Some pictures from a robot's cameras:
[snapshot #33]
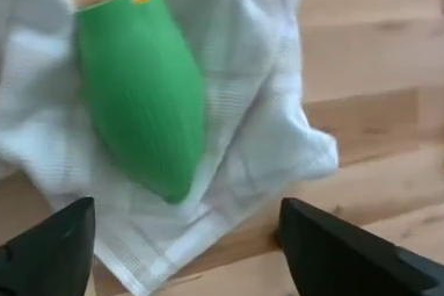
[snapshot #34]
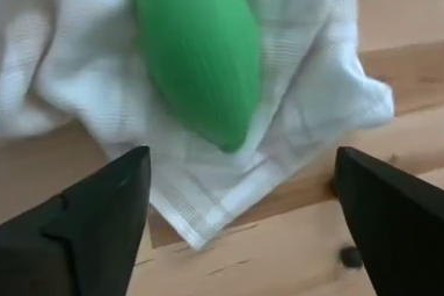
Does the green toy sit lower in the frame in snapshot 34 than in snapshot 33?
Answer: no
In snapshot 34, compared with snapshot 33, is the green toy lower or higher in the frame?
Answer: higher
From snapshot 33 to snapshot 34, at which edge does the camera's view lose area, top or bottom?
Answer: top
